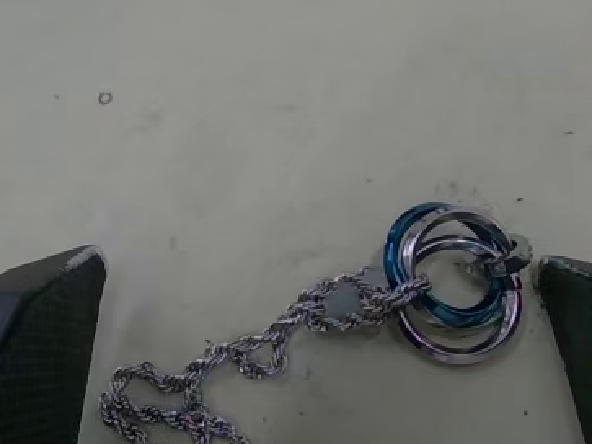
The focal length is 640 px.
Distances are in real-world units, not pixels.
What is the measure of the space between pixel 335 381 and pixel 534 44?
0.273ft

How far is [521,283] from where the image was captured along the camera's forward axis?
0.343 feet

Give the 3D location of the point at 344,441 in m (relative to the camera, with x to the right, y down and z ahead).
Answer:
(0.007, 0.032, 0.092)

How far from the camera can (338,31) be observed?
137 millimetres

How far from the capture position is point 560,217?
0.364ft

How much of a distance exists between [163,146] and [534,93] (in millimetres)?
73

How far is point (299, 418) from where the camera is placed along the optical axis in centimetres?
9.4

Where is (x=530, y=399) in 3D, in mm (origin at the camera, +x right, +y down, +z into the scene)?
(35, 26, 96)

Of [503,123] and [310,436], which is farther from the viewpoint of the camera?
[503,123]

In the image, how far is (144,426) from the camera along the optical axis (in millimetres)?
94

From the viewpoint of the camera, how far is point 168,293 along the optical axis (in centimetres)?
10.5

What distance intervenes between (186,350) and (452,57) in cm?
8.0

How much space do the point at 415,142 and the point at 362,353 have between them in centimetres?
4.3

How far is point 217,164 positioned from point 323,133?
21 mm

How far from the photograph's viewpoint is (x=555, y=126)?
0.122 meters

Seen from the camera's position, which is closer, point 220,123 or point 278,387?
point 278,387

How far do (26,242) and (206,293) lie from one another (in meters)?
0.034

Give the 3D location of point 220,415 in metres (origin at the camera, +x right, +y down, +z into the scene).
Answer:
(-0.011, 0.029, 0.094)

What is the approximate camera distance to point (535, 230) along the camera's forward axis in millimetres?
110

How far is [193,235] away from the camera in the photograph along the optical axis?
4.37 inches
